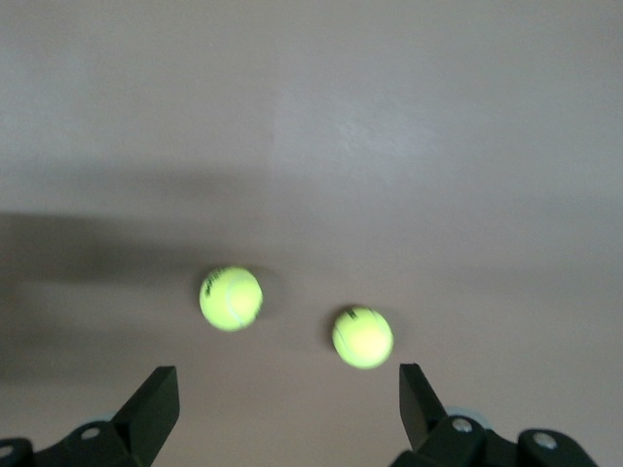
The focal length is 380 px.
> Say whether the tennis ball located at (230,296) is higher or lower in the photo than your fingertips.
higher
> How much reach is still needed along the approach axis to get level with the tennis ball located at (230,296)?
21.9 centimeters
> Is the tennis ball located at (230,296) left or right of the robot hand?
left
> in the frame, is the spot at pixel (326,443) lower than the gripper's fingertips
yes
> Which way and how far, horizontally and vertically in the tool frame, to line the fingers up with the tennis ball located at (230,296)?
left by 7.2 centimeters / down by 2.8 centimeters
